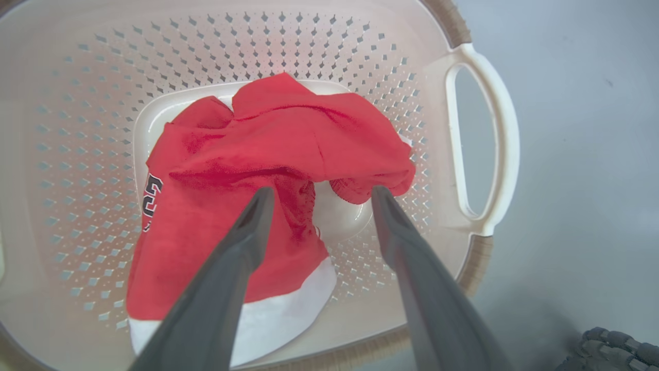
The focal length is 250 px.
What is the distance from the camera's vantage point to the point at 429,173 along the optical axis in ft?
0.681

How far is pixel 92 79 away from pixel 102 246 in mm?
133

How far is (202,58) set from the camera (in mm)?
222

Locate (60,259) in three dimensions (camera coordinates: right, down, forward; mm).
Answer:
(-182, 55, 163)

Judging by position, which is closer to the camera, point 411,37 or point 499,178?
point 499,178

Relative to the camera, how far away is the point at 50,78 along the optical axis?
0.160 metres

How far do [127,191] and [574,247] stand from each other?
22.24 inches

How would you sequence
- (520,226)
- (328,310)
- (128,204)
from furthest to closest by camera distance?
(520,226) → (128,204) → (328,310)

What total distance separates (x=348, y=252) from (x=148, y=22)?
256mm

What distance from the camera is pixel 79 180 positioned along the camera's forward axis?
0.189 meters

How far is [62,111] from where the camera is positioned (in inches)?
6.84

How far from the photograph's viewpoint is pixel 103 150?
21.4 cm

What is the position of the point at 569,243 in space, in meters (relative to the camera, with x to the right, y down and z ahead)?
(0.346, 0.093, 0.348)

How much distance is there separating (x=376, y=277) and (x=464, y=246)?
0.077 metres

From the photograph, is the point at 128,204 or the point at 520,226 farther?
the point at 520,226

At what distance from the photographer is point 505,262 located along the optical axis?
0.339 meters

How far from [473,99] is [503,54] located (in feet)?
0.259

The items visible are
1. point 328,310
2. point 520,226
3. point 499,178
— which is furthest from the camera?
point 520,226

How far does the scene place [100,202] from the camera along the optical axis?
0.205 m

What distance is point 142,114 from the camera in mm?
254

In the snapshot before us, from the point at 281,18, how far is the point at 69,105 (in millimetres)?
170

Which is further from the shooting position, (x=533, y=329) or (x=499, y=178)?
(x=533, y=329)

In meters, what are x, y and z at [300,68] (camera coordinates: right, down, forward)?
(-0.028, -0.111, 0.254)
